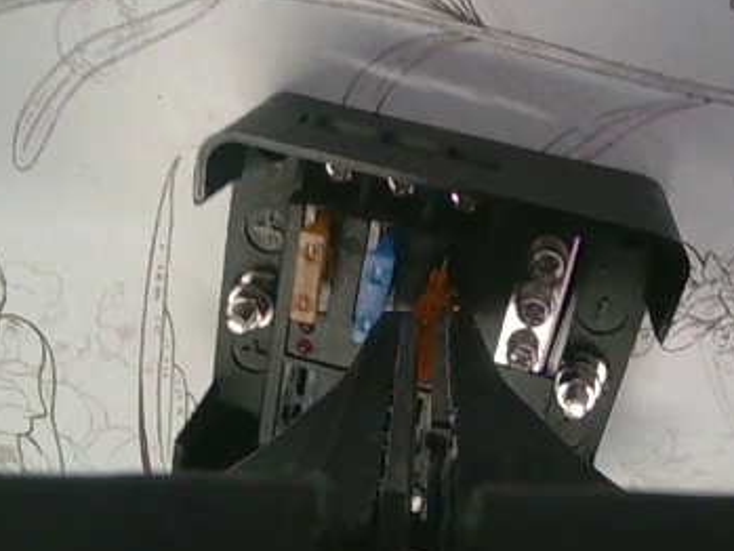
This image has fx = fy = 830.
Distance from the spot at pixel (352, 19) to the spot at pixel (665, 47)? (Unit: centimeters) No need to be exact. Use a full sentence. The real-world distance between the spot at pixel (665, 47) and the spot at pixel (352, 19) is approximately 6 centimeters.
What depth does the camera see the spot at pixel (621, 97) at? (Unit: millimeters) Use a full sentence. The camera sees the spot at pixel (621, 97) at a depth of 159 millimeters.
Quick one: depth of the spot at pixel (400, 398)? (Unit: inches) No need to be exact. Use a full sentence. Looking through the camera, the spot at pixel (400, 398) is about 4 inches away.
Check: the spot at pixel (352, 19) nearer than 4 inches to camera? no
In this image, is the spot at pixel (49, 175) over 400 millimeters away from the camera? no
